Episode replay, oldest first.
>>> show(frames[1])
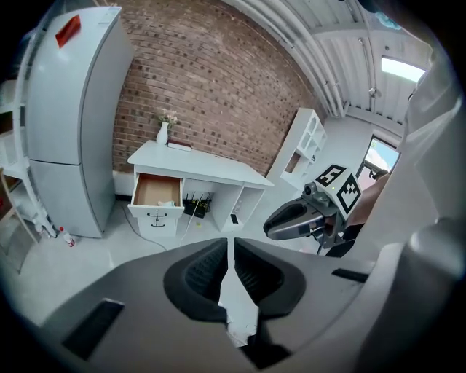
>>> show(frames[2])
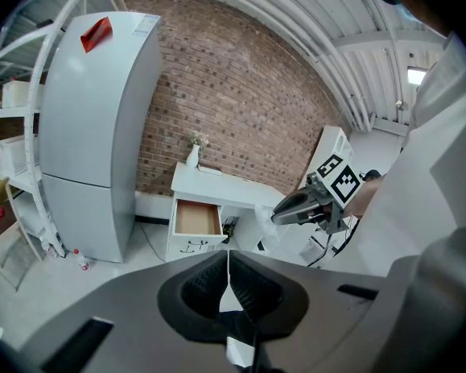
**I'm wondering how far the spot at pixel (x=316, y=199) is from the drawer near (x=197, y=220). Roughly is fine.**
0.8 m

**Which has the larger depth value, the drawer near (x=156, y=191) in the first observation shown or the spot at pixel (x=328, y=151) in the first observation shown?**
The spot at pixel (x=328, y=151) in the first observation shown

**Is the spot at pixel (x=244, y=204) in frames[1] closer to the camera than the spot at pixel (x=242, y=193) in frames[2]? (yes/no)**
No

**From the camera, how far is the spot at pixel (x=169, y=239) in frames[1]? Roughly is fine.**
1.0 m

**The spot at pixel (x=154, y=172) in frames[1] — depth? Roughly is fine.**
0.6 m

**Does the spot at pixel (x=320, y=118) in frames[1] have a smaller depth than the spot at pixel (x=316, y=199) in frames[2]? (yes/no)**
No

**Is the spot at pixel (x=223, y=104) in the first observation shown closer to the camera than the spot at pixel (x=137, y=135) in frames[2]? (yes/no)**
No

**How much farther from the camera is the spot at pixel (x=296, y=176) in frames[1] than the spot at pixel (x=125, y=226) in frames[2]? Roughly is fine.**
1.7 m

